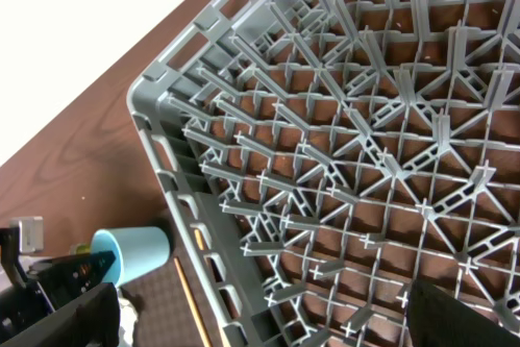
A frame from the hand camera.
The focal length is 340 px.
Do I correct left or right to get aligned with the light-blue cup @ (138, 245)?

left

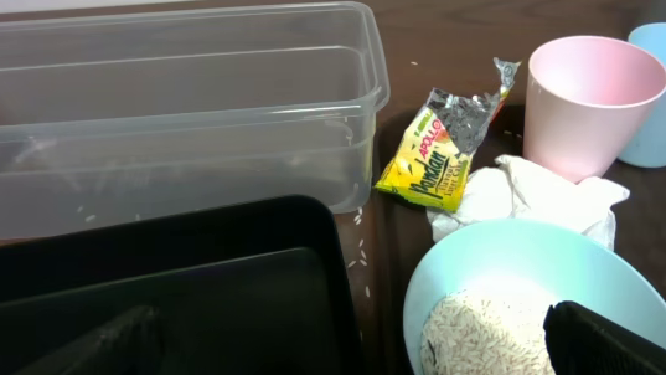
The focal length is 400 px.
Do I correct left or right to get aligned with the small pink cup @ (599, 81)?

right

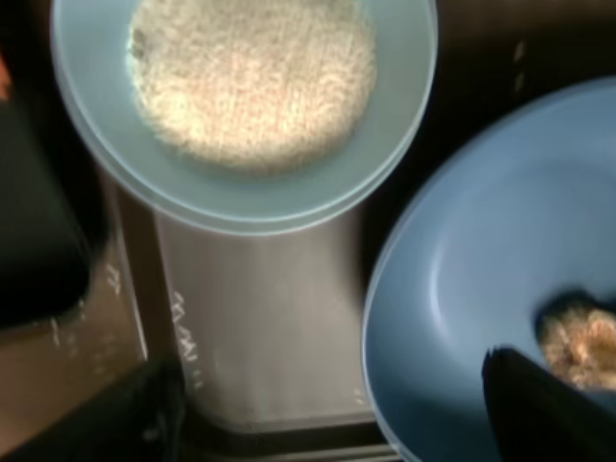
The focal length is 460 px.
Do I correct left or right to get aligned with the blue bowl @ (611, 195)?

right

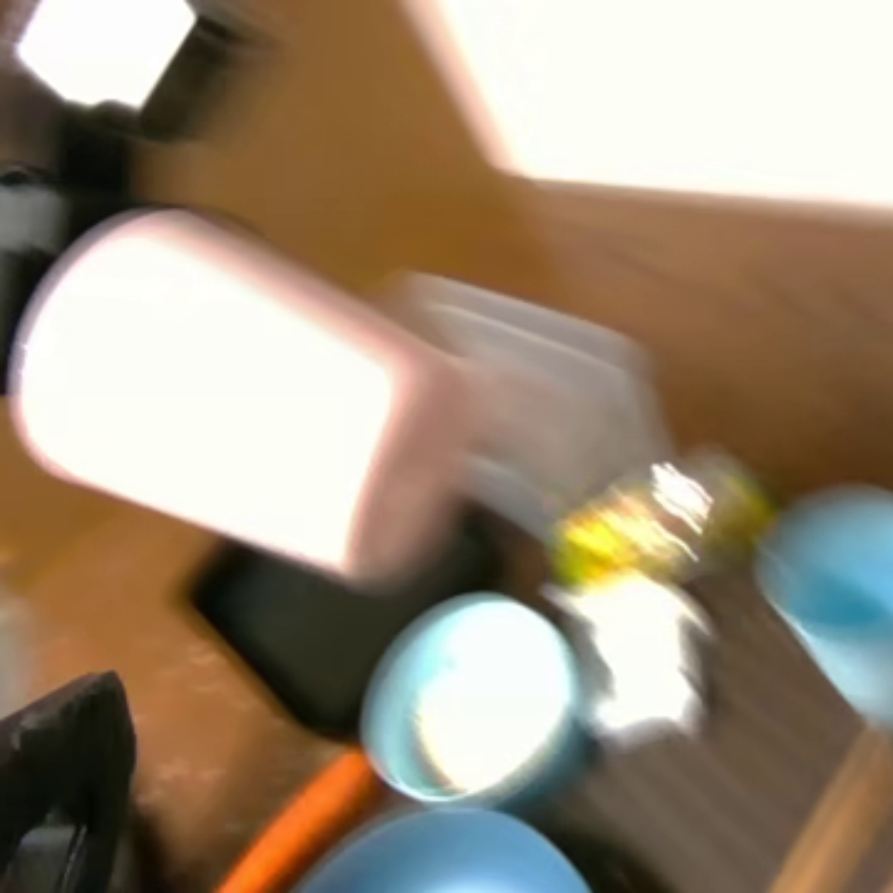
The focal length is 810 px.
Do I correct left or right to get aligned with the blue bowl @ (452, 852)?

left

